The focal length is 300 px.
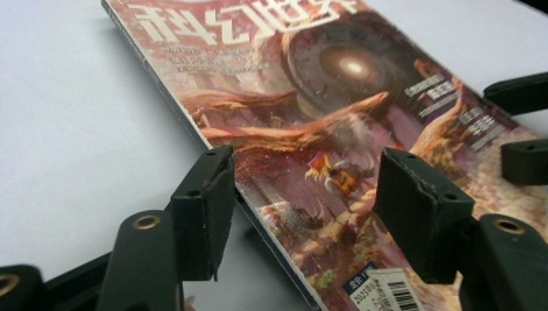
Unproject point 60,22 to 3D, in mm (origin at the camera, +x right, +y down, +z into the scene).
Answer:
(-128, -80, 176)

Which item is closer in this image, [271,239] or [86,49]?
[271,239]

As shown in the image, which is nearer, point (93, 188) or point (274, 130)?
point (93, 188)

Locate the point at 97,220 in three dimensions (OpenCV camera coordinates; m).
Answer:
(-0.067, 0.025, 0.112)

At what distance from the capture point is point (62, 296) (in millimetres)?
62

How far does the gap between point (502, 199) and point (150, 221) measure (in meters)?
0.16

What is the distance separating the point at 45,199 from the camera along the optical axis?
0.372 ft

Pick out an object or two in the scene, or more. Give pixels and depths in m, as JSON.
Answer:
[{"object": "barcode label", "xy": [397, 298], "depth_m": 0.100}]

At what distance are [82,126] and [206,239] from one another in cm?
10.2

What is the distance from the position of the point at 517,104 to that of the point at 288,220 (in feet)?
0.58

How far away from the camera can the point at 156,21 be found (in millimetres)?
178

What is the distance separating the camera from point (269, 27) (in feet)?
0.66

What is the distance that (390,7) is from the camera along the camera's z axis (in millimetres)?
284

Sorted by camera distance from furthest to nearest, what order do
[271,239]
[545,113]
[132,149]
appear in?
[545,113] → [132,149] → [271,239]

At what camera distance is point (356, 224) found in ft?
0.38

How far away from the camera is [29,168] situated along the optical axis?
0.12m

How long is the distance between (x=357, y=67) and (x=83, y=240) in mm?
175

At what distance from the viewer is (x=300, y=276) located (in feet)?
0.35
